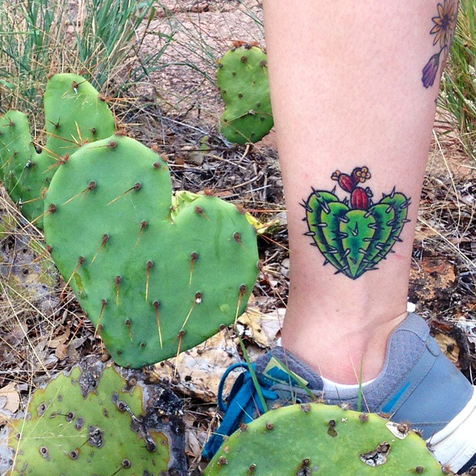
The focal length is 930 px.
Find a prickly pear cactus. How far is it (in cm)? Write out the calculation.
Position in the image: (147, 252)
Opposite edges: (67, 163), (216, 330)
Size in the image = sqrt((216 - 67)**2 + (330 - 163)**2) = 224 px
Physical size ~ 17.0 cm
Depth = focal length * physical size / size in the image = 930 * 17.0 / 224 = 70.6 cm
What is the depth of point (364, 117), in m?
0.708
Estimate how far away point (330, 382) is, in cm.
76.4
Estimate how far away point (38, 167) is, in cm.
92.7
